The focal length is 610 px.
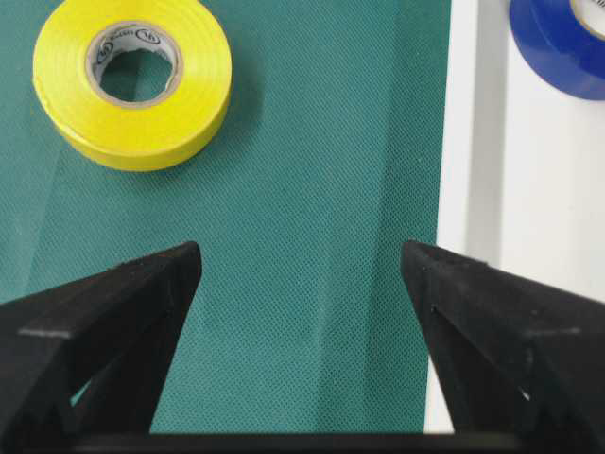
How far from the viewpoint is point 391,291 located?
0.245 meters

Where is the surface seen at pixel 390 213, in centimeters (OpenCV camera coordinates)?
(3.8, -0.9, 25.2)

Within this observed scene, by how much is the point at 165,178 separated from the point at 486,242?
0.435ft

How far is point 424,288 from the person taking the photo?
0.449 ft

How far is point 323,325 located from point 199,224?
63 mm

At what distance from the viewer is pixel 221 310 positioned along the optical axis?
0.235 meters

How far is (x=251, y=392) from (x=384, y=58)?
0.151 metres

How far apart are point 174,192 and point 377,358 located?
0.338 feet

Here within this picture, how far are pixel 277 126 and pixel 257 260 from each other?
5.7cm

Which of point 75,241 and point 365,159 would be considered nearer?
point 75,241

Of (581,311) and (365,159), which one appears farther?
(365,159)

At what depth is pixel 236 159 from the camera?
0.250 meters

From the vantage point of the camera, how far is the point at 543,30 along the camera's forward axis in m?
0.263

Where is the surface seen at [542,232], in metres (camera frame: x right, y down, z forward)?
(0.102, -0.002, 0.258)

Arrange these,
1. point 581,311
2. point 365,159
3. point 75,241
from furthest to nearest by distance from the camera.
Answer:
point 365,159, point 75,241, point 581,311

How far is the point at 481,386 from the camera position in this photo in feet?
0.395

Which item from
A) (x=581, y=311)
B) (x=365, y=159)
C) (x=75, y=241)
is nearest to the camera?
(x=581, y=311)

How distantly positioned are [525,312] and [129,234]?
0.174 m

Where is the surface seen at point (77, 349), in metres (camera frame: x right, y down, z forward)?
(-0.033, 0.017, 0.091)

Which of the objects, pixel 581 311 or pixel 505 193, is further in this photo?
pixel 505 193

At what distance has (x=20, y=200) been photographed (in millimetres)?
234

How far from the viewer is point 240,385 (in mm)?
230

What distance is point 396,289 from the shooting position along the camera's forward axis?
0.246m
